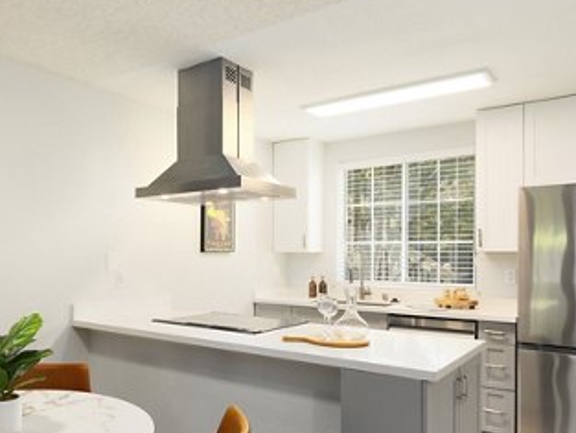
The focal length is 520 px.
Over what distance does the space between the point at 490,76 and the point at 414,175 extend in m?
1.71

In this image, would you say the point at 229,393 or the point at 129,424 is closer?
the point at 129,424

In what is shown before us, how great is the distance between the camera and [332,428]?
2331 millimetres

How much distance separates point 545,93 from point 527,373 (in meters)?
1.93

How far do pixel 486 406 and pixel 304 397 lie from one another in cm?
218

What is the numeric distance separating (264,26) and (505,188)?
8.26 ft

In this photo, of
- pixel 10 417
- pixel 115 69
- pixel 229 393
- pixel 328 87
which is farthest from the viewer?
pixel 328 87

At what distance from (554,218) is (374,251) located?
1.84 m

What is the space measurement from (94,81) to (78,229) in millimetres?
989

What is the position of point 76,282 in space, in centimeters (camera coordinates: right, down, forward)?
(-139, 43, 323)

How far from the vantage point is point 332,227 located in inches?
218

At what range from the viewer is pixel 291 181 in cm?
533

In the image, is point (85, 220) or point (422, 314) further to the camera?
point (422, 314)

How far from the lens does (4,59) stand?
2884mm

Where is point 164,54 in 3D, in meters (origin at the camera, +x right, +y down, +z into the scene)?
(-0.72, -0.93, 3.00)

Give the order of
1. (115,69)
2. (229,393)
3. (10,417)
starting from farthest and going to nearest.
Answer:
(115,69), (229,393), (10,417)

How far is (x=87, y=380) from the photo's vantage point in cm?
244

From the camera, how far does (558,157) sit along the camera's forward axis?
421cm

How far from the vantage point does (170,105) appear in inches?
158

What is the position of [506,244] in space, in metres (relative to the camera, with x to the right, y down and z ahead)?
(1.60, 0.23, 4.36)

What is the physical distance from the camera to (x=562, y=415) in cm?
372

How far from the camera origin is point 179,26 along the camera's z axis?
2674mm
